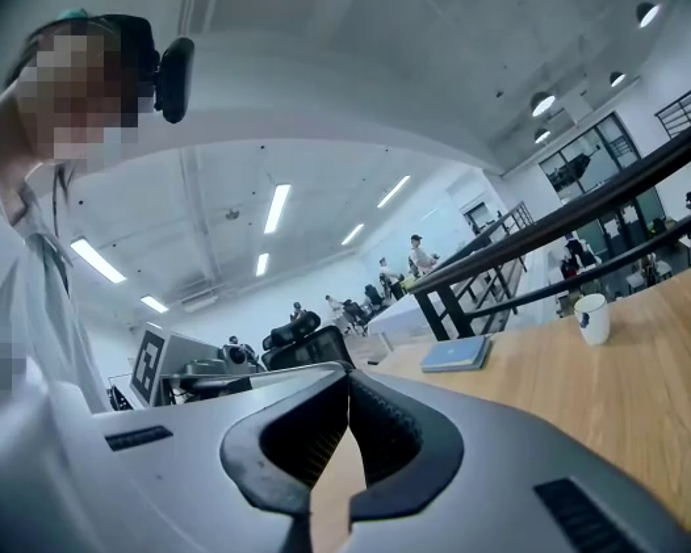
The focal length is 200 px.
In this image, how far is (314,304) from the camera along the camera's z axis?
17.267 feet

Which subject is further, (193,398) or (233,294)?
(233,294)

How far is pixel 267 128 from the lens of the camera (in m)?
0.946

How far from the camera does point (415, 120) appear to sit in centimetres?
171.5

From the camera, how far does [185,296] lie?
14.042 ft

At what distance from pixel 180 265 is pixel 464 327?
5.080 metres

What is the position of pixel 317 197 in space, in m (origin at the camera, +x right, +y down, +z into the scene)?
(-0.636, -1.740, 4.175)

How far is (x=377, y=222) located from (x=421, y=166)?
6.271ft

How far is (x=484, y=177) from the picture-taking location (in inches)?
144.38

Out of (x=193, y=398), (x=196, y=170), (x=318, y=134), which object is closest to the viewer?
(x=193, y=398)

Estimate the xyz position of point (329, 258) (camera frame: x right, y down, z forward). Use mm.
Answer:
(-472, -523, 5611)

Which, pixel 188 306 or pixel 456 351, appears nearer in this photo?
pixel 456 351

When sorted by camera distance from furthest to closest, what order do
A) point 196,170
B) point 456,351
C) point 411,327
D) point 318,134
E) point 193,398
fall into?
point 196,170
point 411,327
point 318,134
point 456,351
point 193,398

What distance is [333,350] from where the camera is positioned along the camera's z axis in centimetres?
132.2

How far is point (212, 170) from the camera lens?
7.738ft

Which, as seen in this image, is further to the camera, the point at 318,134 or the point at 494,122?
the point at 494,122

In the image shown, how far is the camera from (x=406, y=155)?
3910mm

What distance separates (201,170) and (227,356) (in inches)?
127.59

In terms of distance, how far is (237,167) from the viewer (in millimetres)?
2577

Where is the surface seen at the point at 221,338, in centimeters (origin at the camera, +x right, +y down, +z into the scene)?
(-311.7, 155.5, 445.3)

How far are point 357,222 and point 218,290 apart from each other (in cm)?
423.9

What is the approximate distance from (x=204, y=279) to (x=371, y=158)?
4992 mm

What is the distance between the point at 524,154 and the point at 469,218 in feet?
8.090
